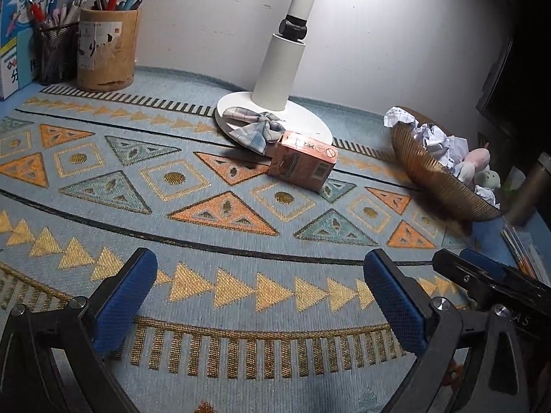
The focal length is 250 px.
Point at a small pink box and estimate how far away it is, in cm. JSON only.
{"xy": [304, 161], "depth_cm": 22.8}
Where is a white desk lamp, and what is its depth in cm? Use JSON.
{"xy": [293, 46], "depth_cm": 27.6}
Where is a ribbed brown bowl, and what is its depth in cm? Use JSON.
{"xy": [429, 173], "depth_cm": 25.5}
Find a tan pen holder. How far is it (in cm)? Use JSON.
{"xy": [107, 50], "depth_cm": 25.5}
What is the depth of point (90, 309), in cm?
6.0
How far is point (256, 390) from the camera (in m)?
0.10
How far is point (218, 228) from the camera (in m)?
0.18
